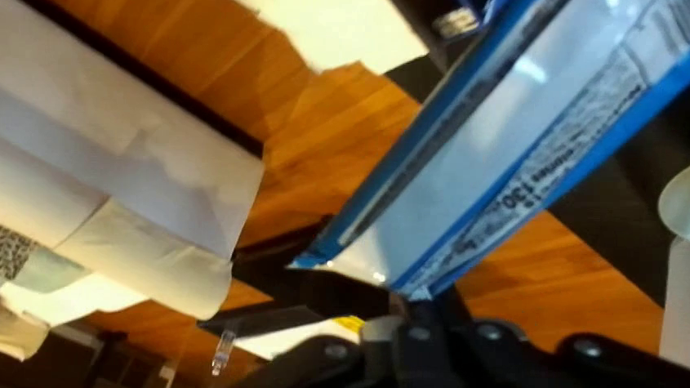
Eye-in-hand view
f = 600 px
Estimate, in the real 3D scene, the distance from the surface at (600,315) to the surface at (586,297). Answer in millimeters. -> 177
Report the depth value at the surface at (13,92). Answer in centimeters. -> 154.8
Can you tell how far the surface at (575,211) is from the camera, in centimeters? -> 71.1
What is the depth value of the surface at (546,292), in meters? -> 2.340
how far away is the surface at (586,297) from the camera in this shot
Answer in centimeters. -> 228.8
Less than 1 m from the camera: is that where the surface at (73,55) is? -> No.
